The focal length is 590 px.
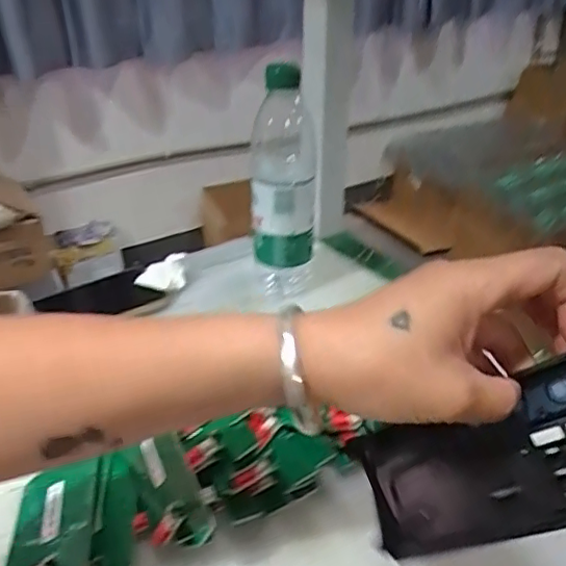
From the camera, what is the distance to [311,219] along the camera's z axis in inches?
23.04

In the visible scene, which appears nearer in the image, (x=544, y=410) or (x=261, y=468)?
(x=544, y=410)

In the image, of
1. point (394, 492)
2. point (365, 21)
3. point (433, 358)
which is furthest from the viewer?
point (365, 21)

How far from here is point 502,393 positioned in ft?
0.82

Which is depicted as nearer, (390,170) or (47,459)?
(47,459)

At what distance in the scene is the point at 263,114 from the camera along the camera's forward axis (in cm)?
55.4

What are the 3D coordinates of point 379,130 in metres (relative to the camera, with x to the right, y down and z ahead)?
(0.387, -0.612, 2.387)

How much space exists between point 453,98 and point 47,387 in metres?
2.70

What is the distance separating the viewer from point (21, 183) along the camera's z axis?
172.9cm

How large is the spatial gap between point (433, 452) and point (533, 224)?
1.41m

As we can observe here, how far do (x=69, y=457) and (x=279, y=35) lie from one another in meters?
2.02

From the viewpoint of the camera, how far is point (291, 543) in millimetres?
377

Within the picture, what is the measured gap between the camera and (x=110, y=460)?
395mm

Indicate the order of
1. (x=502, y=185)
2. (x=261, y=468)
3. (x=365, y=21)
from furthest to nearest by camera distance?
1. (x=365, y=21)
2. (x=502, y=185)
3. (x=261, y=468)

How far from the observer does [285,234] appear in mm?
591

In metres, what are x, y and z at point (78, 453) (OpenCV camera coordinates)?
(-0.088, 0.073, 0.256)

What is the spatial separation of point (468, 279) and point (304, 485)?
198mm

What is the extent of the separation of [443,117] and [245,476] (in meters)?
2.34

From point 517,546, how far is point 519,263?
0.702ft

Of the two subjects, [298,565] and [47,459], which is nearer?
[47,459]

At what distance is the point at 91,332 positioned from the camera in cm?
25.5

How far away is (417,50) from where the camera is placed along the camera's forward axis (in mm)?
2408

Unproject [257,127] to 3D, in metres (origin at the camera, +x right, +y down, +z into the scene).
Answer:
(-0.024, -0.147, 0.561)
